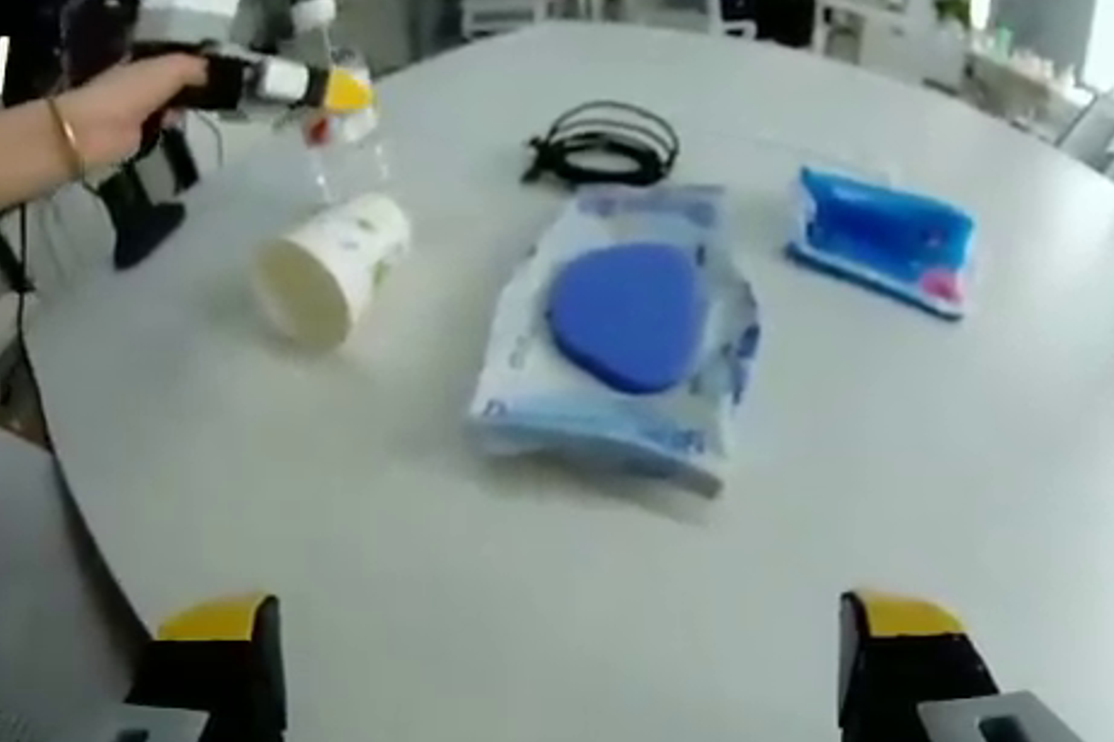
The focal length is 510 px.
Need to know the nearer one: the bottle near (337, 143) or the blue lid near (629, 329). The blue lid.
hey which is further back, the white paper cup near (327, 269) or the small blue packet near (880, 233) The small blue packet.
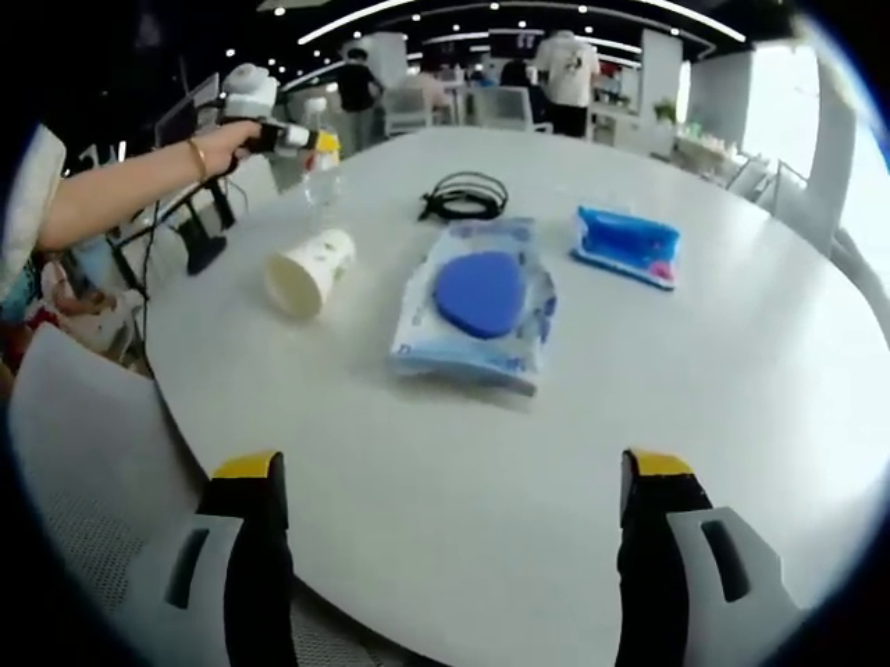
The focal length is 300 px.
Need to know the nearer one: the small blue packet near (626, 243) or the white round table near (668, 403). The white round table.
hey which is further back, the bottle near (319, 170) or the blue lid near (477, 299) The bottle.
